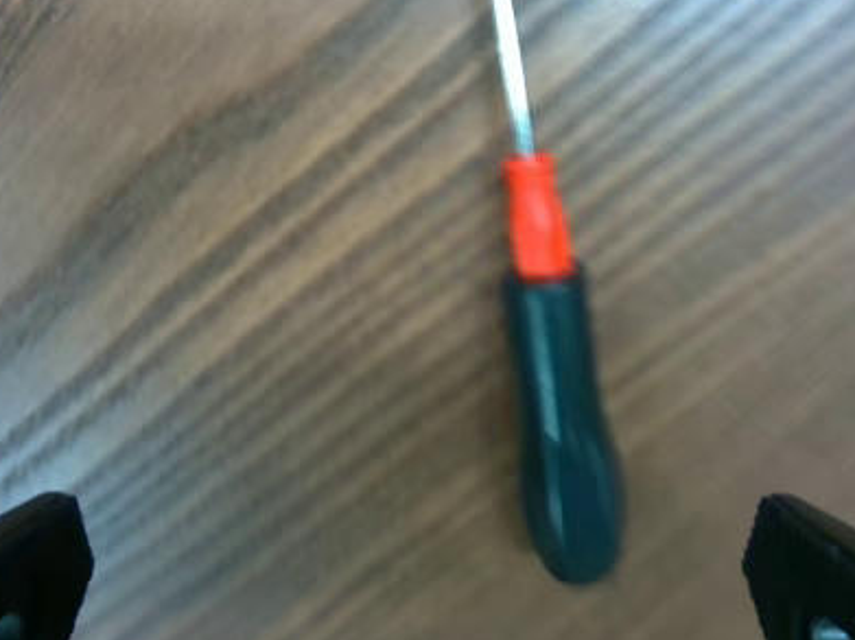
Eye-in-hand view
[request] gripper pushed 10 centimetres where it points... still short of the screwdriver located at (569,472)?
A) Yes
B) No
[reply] B
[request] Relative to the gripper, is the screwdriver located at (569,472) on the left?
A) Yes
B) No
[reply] B
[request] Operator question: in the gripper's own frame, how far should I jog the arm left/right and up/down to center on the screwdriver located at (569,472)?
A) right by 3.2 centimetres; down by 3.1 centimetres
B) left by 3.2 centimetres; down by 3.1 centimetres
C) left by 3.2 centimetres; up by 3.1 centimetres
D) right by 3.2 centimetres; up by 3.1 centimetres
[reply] A
